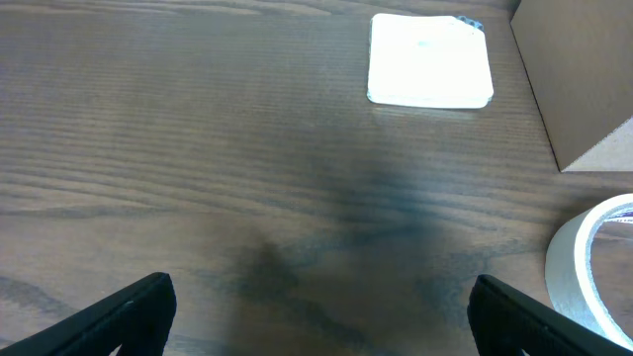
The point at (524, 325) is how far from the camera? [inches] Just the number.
2.8

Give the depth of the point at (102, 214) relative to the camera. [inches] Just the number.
7.7

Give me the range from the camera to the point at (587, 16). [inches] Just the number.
6.7

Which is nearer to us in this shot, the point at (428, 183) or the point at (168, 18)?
point at (428, 183)

